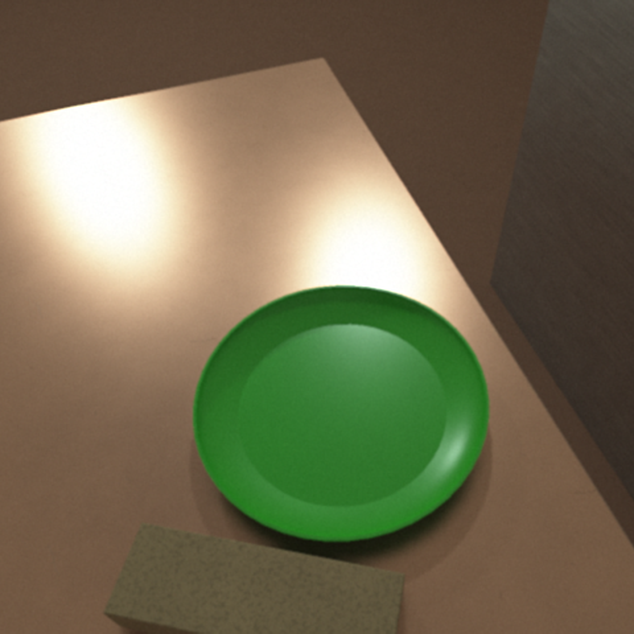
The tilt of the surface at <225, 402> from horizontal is 25°.
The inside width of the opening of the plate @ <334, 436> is 224 mm.
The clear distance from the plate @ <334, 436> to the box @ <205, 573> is 13 mm.
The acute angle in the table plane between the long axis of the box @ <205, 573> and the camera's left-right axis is 14°.
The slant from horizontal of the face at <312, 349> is 0°.
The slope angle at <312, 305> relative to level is 32°.
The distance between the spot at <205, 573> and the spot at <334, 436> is 138 mm.
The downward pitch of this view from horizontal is 51°.
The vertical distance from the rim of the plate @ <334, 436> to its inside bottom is 19 mm.
